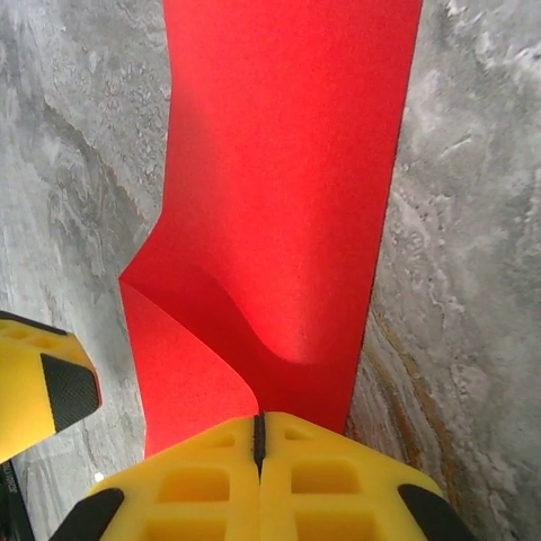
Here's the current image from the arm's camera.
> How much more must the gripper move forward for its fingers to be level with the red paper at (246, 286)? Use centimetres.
4cm in the pointing direction.
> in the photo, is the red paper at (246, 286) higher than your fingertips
Yes.
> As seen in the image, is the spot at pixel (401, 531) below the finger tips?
Yes.
